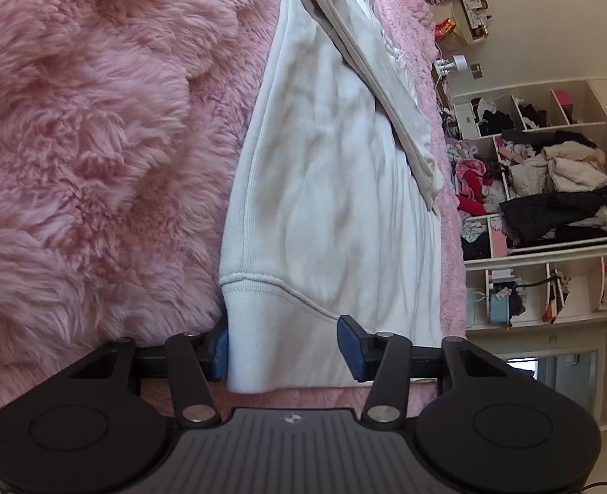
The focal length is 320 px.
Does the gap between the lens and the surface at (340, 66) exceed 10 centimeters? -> yes
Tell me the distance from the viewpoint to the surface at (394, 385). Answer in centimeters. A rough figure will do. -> 7 centimeters
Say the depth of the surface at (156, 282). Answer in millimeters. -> 100 millimeters
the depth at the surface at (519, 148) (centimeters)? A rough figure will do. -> 214 centimeters
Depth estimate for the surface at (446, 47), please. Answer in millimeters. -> 1779 millimeters
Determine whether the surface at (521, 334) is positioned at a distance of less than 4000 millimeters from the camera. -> yes
